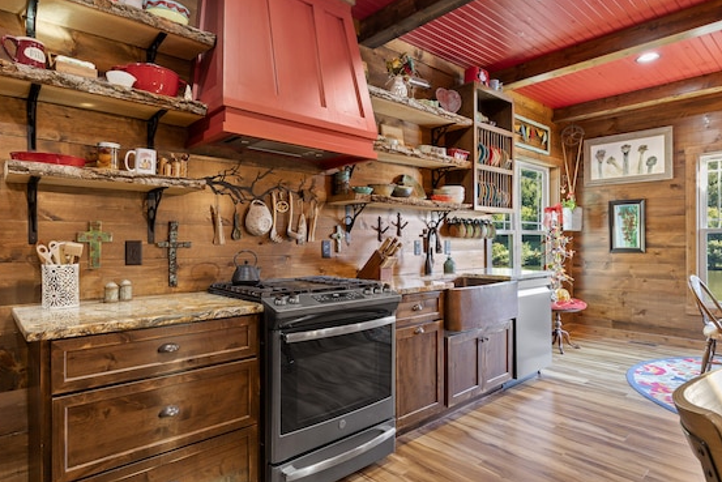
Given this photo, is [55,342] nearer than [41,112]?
Yes

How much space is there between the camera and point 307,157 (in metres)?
2.75

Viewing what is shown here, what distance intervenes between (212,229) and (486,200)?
2.51 metres

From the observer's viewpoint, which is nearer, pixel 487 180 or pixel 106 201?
pixel 106 201

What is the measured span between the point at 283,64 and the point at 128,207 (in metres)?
1.07

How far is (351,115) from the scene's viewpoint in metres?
2.57

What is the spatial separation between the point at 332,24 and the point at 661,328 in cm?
492

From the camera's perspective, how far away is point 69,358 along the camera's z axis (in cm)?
147

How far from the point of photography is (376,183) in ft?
10.8

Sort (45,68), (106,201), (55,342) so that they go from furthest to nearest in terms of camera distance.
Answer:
(106,201) > (45,68) > (55,342)

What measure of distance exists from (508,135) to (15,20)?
3.71 metres

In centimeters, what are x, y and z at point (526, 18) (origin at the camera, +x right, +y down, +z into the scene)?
(122, -164, 327)

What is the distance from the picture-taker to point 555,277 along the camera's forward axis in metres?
5.23

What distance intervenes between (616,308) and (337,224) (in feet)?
13.6

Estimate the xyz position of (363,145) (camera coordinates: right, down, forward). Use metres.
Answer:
(0.01, -0.57, 2.64)

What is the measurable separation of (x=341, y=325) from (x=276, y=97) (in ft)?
3.90

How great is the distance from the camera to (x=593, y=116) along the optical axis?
5.49 meters

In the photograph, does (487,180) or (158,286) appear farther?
(487,180)

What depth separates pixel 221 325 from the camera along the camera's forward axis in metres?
1.83

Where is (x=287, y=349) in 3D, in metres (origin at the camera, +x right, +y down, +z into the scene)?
(-0.32, 0.48, 1.94)

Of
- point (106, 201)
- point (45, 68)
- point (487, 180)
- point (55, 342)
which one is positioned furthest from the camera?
point (487, 180)

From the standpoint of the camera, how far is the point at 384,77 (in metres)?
3.44

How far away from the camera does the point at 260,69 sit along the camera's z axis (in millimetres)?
2199
